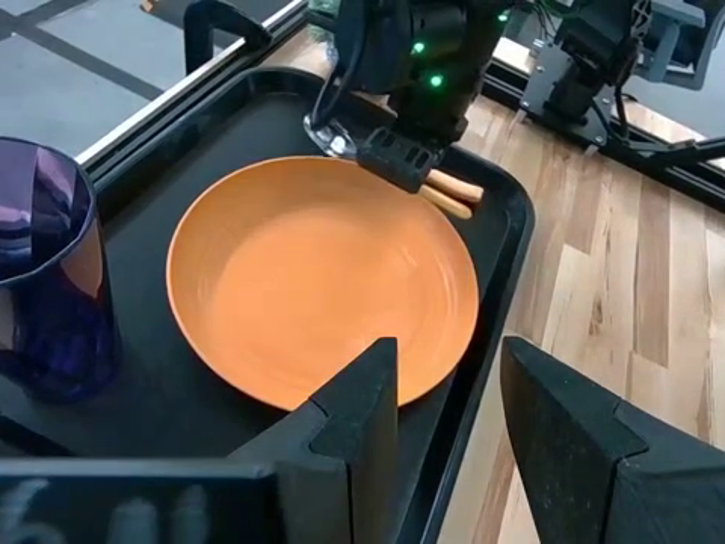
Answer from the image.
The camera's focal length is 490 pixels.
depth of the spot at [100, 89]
71.4 inches
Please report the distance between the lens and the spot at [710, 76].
112.7 inches
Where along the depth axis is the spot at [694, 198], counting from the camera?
25.1 inches
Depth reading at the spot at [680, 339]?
19.1 inches
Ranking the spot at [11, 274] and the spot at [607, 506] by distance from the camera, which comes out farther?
The spot at [11, 274]
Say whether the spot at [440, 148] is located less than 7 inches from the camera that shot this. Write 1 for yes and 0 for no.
0
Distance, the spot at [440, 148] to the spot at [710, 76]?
135.8 inches
